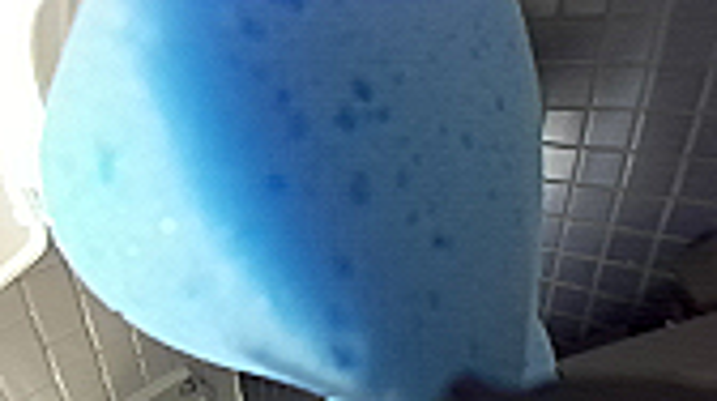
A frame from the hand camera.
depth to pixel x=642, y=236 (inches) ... 19.0
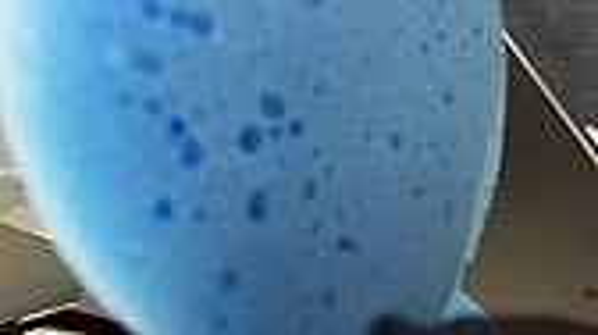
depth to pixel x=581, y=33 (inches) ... 15.4
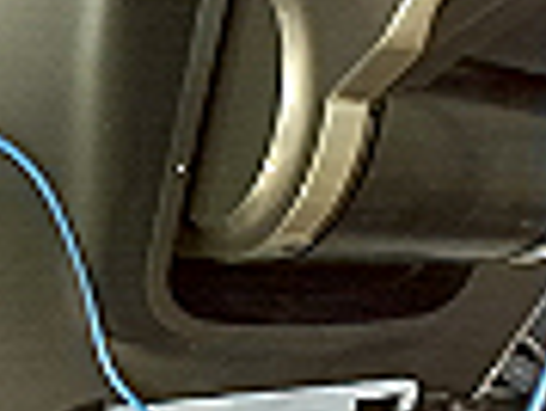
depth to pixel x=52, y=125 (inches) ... 8.4
